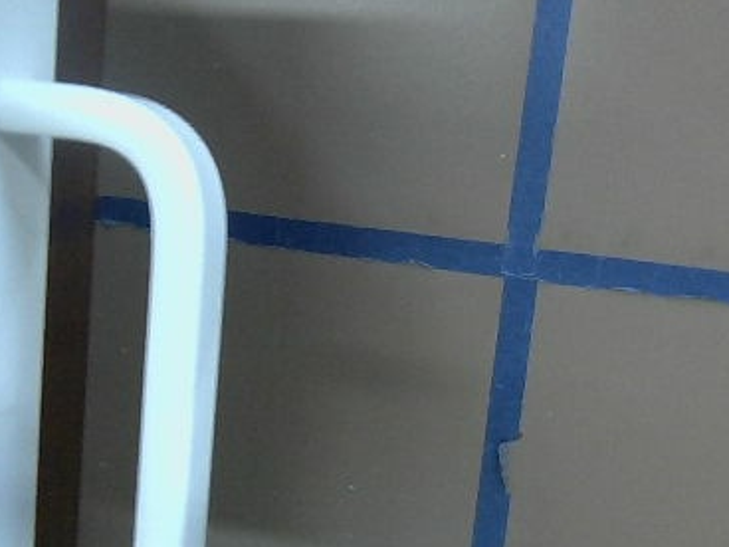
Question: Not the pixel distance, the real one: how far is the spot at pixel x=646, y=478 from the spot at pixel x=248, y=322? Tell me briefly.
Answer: approx 0.130 meters

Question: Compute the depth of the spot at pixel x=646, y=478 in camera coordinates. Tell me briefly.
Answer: I'd estimate 0.275 meters.

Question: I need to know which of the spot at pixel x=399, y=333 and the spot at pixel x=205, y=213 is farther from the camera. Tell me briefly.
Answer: That's the spot at pixel x=399, y=333.

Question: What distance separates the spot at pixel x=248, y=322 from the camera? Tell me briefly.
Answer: I'd say 0.291 meters.

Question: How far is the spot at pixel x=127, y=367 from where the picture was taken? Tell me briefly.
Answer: 0.300 meters from the camera.

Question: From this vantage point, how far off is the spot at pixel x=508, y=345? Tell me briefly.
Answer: It's about 0.278 meters away.

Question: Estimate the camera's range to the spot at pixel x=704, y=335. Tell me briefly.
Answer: It's 0.268 meters away.

